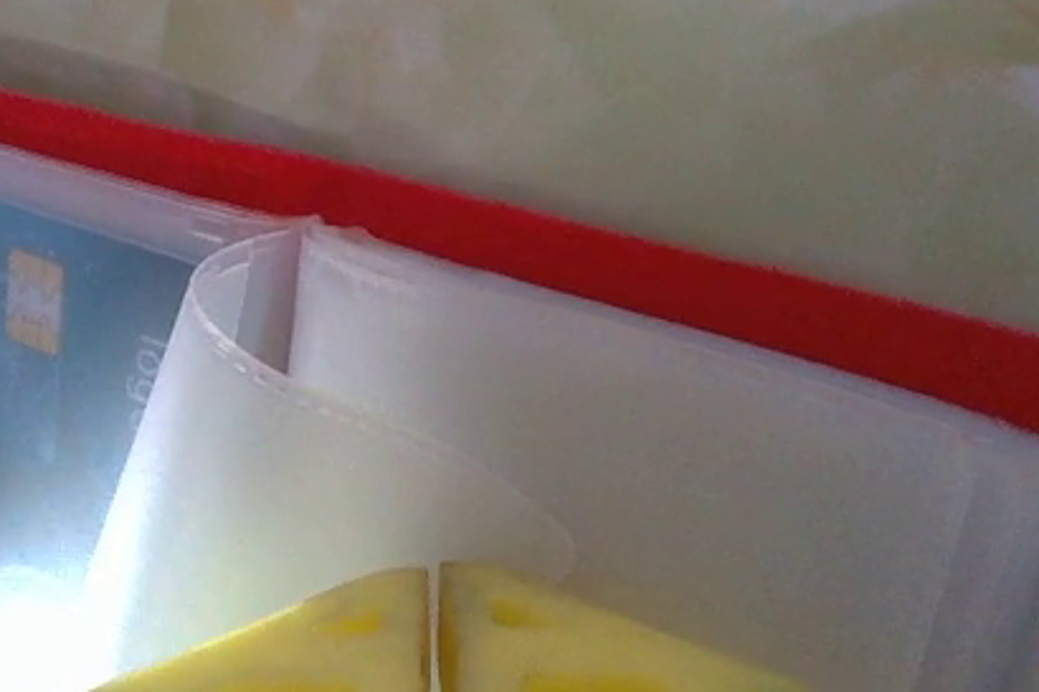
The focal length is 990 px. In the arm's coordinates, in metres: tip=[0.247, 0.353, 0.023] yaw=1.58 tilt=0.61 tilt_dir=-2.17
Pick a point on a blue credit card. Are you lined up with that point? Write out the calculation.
Blue credit card: at (19, 320)
Going straight down, the gripper lands at: (482, 573)
Offset right in the image ≈ -0.053 m
Offset up in the image ≈ 0.024 m
Image right, in the arm's axes = (cos(yaw), sin(yaw)) = (cos(1.58), sin(1.58)) = (-0.009, 1.000)
Image up, in the arm's axes = (-sin(yaw), cos(yaw)) = (-1.000, -0.009)
Move = offset right × image right + offset up × image up = -0.053 × (-0.009, 1.000) + 0.024 × (-1.000, -0.009) = (-0.024, -0.053) m
New position = tip + move = (0.247, 0.353) + (-0.024, -0.053) = (0.223, 0.300) m
Distance to move = √((-0.024)² + (-0.053)²) = 0.058 m
Lined up (within 0.02 m)? 0.058 ≥ 0.02, so no
